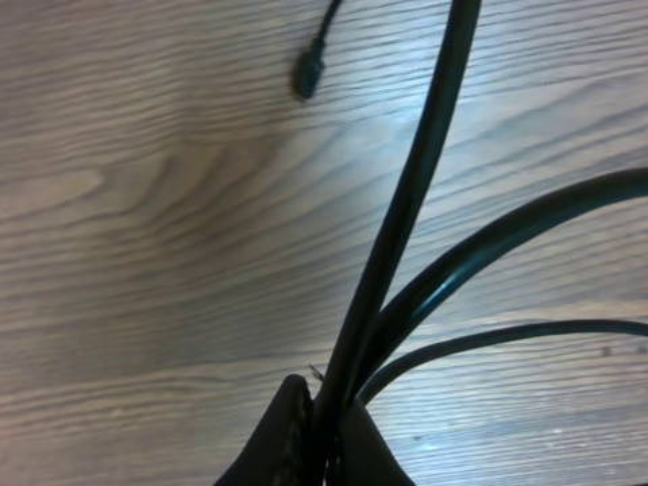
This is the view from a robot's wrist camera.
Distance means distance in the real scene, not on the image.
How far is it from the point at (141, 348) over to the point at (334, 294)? distance from the point at (141, 348) to the point at (334, 294) is roughly 120 millimeters
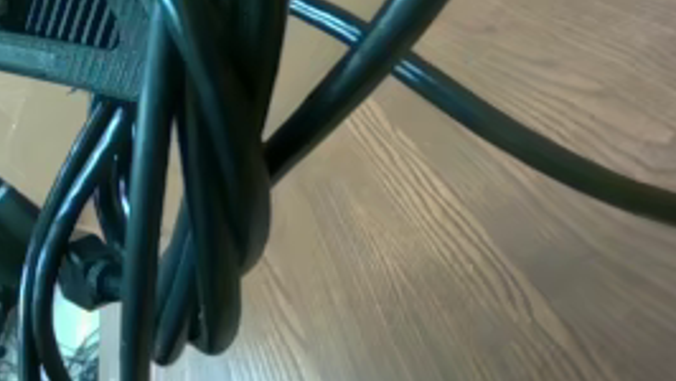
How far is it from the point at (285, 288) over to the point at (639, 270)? distance from the point at (285, 288) to the point at (639, 270) is roughly 325 millimeters
